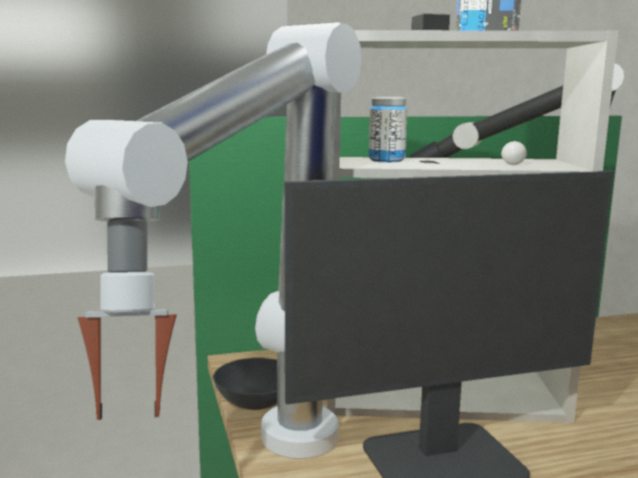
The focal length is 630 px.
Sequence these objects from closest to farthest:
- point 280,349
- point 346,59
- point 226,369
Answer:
point 346,59 < point 280,349 < point 226,369

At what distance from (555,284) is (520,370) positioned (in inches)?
5.75

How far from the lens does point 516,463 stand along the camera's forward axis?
982 mm

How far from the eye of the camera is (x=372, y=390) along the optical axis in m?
0.929

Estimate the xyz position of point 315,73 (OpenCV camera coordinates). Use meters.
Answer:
(-0.005, -0.234, 0.896)

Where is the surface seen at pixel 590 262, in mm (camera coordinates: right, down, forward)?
(420, 36, 993)

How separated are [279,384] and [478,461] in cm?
33.1

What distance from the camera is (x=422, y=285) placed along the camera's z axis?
0.914 metres

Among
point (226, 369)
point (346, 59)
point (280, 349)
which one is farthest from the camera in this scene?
point (226, 369)

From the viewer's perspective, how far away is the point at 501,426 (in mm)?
1109

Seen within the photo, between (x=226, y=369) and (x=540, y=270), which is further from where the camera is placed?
(x=226, y=369)

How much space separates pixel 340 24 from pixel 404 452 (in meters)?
0.659

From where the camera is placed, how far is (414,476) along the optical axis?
943 mm

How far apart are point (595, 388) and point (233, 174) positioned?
2.934 ft

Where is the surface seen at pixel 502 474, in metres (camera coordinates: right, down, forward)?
(0.274, 0.352, 0.952)

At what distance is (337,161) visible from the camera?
1.033 metres

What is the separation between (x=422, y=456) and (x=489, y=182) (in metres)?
0.437

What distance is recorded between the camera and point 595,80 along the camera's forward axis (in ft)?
3.343

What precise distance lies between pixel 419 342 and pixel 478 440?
0.781ft

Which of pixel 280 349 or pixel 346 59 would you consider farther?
pixel 280 349

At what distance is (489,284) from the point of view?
37.29 inches

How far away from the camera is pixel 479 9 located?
104.2 centimetres
